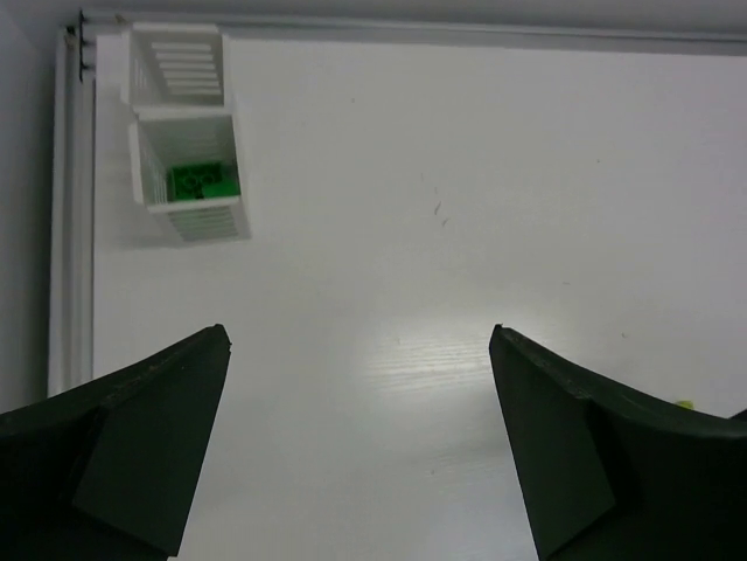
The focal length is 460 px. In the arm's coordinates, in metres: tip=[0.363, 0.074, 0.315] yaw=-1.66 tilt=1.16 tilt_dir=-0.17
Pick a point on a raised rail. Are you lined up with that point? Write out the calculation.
Raised rail: pixel (72, 235)
Going straight down, the gripper lands at: (317, 390)
Gap right in the picture ≈ -0.239 m
Gap up in the picture ≈ 0.145 m
Picture right, in the arm's axes = (cos(yaw), sin(yaw)) = (cos(-1.66), sin(-1.66)) = (-0.089, -0.996)
Picture up, in the arm's axes = (-sin(yaw), cos(yaw)) = (0.996, -0.089)
Move = gap right * picture right + gap up * picture up = -0.239 * (-0.089, -0.996) + 0.145 * (0.996, -0.089) = (0.166, 0.225) m
Target = tip + move = (0.363, 0.074) + (0.166, 0.225) = (0.529, 0.299) m
Length of the move = sqrt(0.166^2 + 0.225^2) = 0.280 m
Lined up (within 0.02 m)? 0.280 >= 0.02, so no
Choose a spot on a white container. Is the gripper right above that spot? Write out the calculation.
White container: pixel (187, 137)
Going straight down, the gripper lands at: (317, 390)
Gap right in the picture ≈ -0.122 m
Gap up in the picture ≈ 0.211 m
Picture right, in the arm's axes = (cos(yaw), sin(yaw)) = (cos(-1.66), sin(-1.66)) = (-0.089, -0.996)
Picture up, in the arm's axes = (-sin(yaw), cos(yaw)) = (0.996, -0.089)
Move = gap right * picture right + gap up * picture up = -0.122 * (-0.089, -0.996) + 0.211 * (0.996, -0.089) = (0.221, 0.103) m
Target = tip + move = (0.363, 0.074) + (0.221, 0.103) = (0.584, 0.177) m
Length of the move = sqrt(0.221^2 + 0.103^2) = 0.244 m
Lined up (within 0.02 m)? 0.244 >= 0.02, so no
